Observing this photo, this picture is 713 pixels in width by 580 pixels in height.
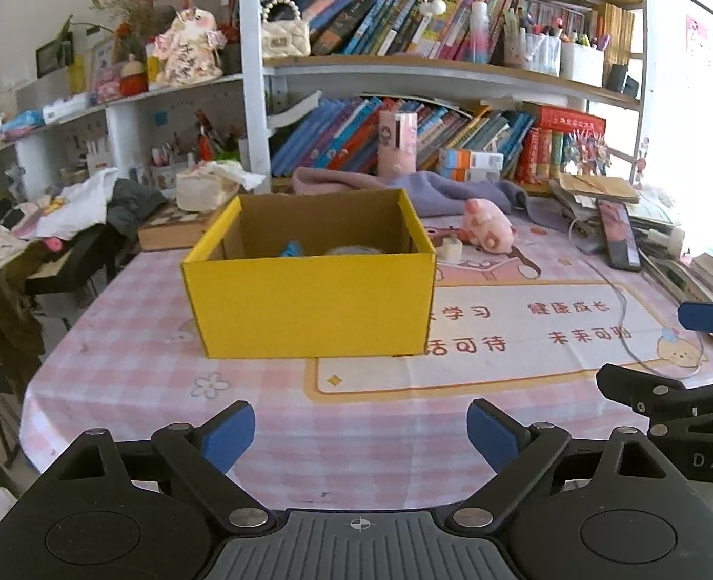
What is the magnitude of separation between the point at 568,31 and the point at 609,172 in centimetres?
39.6

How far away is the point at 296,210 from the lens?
20.46 inches

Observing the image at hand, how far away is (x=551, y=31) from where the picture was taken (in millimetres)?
614

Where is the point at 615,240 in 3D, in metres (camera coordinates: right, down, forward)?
(0.481, -0.099, 0.592)

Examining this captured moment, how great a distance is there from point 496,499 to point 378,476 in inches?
13.64

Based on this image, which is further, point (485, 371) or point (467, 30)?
point (467, 30)

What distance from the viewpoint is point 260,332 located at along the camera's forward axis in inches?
14.60

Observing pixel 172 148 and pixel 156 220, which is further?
pixel 172 148

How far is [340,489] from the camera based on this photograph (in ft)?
1.273

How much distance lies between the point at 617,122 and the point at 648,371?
0.909 m

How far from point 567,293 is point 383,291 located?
0.322 meters

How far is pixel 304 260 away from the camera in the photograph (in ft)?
1.086

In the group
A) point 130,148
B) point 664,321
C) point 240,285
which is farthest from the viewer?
point 130,148

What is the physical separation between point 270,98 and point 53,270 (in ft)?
2.295

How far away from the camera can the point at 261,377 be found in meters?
0.368

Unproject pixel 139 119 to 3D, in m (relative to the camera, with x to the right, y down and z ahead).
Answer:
(-0.622, -0.498, 0.892)

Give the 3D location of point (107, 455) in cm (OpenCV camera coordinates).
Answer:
(-6.0, 3.8, 7.1)

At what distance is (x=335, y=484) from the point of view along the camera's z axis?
0.380 m

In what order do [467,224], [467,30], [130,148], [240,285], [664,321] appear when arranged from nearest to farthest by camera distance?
[240,285] < [664,321] < [467,224] < [467,30] < [130,148]

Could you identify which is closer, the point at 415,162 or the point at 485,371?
the point at 485,371

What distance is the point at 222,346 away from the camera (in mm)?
379

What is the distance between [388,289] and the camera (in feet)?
1.148

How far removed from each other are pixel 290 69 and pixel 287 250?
1.727 ft
